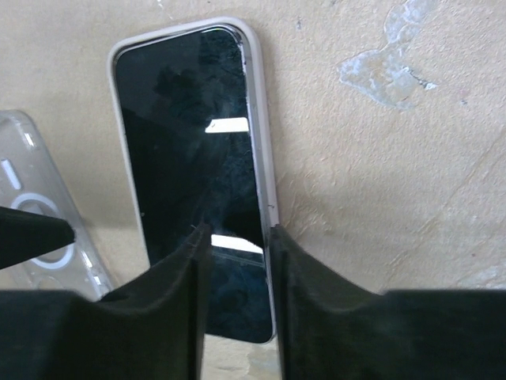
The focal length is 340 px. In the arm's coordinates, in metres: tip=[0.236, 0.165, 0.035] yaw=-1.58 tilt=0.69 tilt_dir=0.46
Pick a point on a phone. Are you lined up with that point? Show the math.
Phone: pixel (185, 71)
Where the gripper would land if lowered vertically: (249, 222)
Gap right in the picture ~ -0.030 m
Gap up in the picture ~ 0.066 m
Picture right, in the arm's axes = (cos(yaw), sin(yaw)) = (cos(-1.58), sin(-1.58)) = (-0.009, -1.000)
Picture up, in the arm's axes = (-sin(yaw), cos(yaw)) = (1.000, -0.009)
Move = gap right * picture right + gap up * picture up = -0.030 * (-0.009, -1.000) + 0.066 * (1.000, -0.009) = (0.066, 0.029) m
Goal = tip + move = (0.236, 0.165) + (0.066, 0.029) = (0.302, 0.194) m
Distance to move = sqrt(0.066**2 + 0.029**2) = 0.072 m
Lined up (within 0.02 m)? 0.072 >= 0.02, so no
